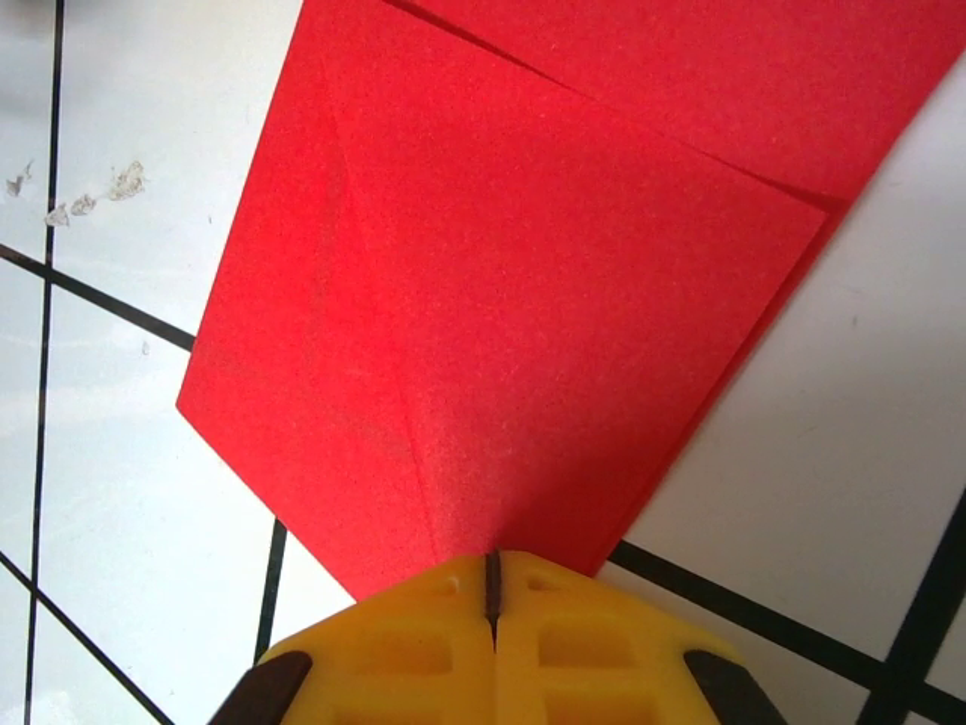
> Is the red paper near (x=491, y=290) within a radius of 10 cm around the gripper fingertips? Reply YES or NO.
YES
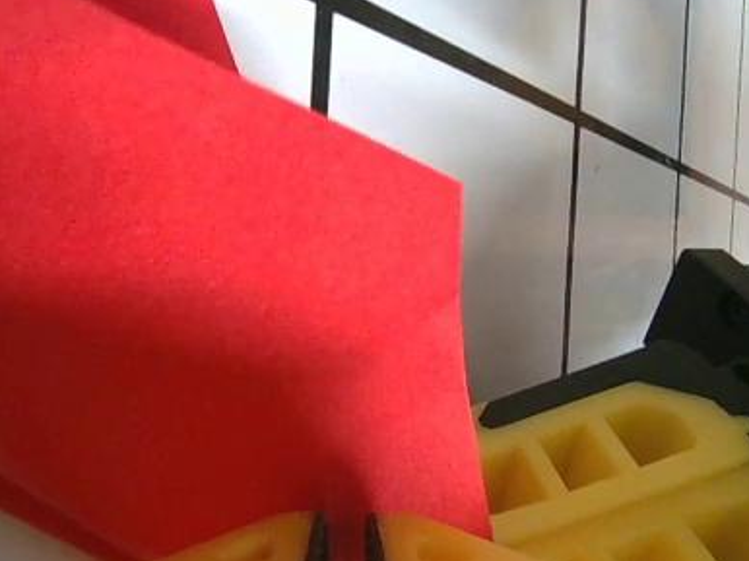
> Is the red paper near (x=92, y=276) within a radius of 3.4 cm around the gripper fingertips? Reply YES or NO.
NO
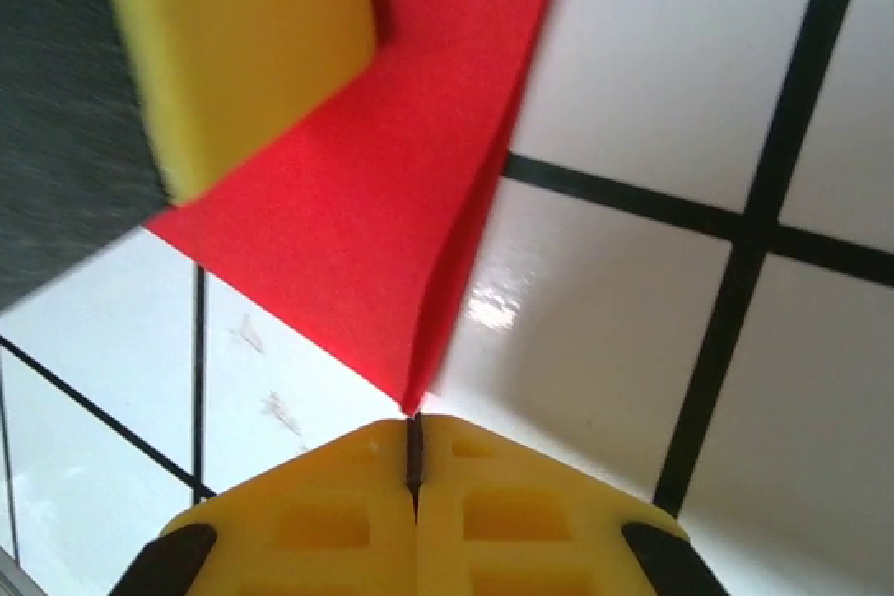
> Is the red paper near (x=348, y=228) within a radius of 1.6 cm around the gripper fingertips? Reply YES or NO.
NO
